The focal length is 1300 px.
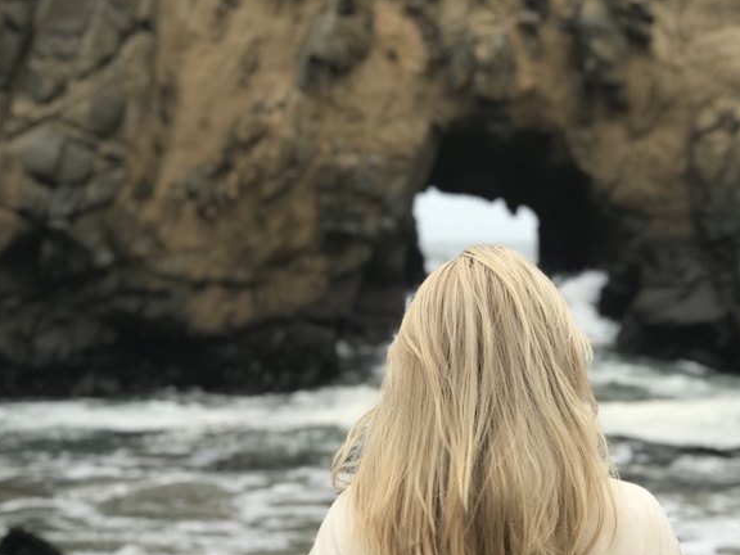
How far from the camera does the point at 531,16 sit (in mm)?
16866

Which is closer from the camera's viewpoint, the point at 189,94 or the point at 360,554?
the point at 360,554

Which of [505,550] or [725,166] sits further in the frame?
[725,166]

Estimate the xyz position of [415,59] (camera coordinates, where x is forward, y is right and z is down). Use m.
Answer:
(16.65, 0.59, -2.76)

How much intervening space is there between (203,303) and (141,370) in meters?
1.26

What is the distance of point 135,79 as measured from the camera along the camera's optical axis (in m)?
15.6

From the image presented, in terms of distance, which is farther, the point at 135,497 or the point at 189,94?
the point at 189,94

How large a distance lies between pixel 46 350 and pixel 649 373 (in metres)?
7.79

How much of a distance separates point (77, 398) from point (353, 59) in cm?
537

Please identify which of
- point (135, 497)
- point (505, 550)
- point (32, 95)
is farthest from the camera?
point (32, 95)

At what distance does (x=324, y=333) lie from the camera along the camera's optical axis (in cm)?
1670

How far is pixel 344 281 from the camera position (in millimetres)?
16678

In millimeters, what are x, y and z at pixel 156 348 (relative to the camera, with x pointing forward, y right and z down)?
(16587, -2684, 904)

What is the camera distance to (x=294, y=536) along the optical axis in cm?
842

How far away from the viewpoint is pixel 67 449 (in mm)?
12421

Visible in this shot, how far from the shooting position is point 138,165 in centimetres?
1572

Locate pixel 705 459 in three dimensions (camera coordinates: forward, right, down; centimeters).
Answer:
(1129, 297, 161)

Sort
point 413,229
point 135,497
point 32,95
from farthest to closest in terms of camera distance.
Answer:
point 413,229 > point 32,95 > point 135,497

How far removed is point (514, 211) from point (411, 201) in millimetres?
4851

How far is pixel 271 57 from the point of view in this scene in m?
16.4

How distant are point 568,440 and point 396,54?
15.3 metres

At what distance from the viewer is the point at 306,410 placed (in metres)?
14.9

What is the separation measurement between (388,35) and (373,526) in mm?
15447
